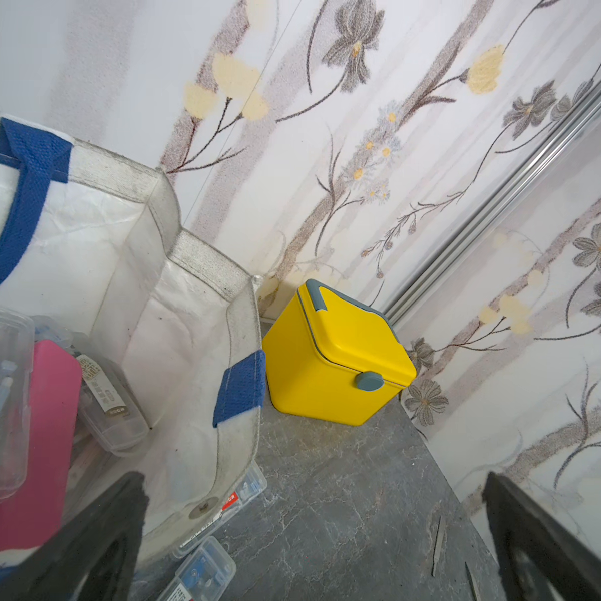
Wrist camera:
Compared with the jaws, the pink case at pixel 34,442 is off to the left.
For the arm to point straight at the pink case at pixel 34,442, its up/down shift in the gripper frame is 101 mm down.
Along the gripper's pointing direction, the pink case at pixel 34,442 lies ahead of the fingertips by 103 mm.
